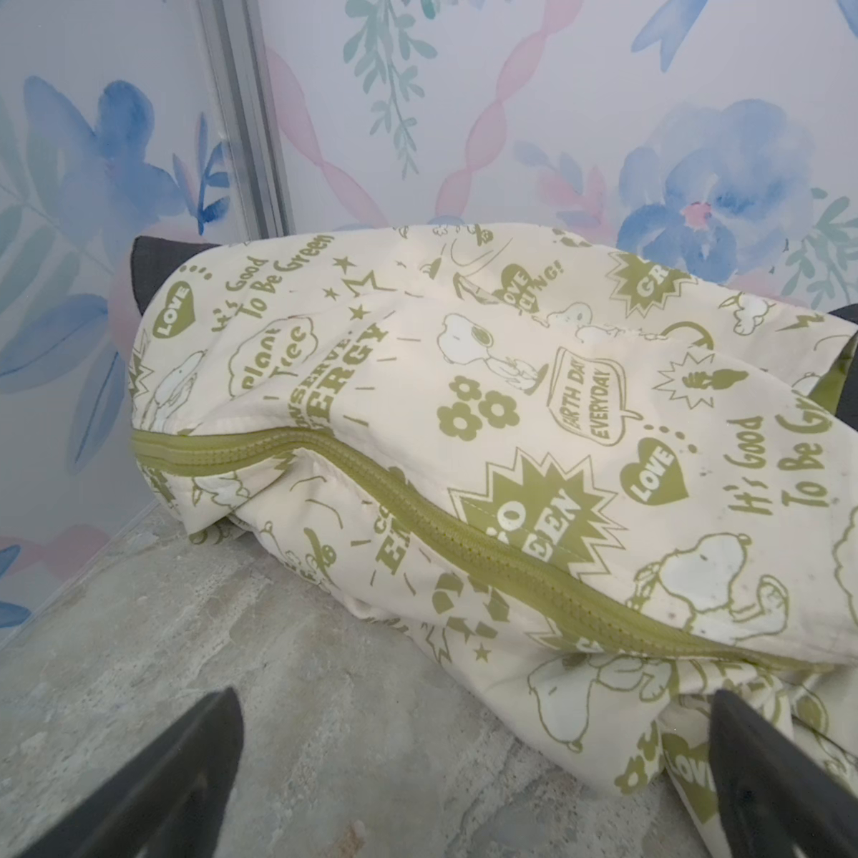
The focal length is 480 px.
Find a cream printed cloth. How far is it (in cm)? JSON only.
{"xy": [527, 436], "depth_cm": 18.4}
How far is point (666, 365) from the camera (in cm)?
23.0
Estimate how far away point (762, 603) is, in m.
0.150
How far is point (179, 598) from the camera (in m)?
0.255
